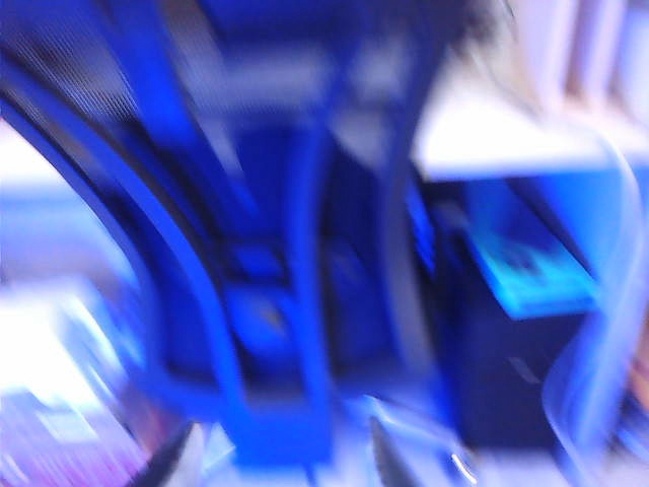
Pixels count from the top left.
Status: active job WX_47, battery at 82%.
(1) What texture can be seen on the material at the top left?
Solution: A fine mesh
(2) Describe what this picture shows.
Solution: A blurry, blue-tinted indoor view shows what looks like the back of an office chair, with a pale surface and a dark boxy object to its right.
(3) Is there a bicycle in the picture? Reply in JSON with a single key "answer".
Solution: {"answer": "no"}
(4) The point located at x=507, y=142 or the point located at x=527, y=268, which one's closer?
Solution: the point located at x=507, y=142
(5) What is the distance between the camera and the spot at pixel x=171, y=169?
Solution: approx. 0.476 m
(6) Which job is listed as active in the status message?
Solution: The active job is WX_47.
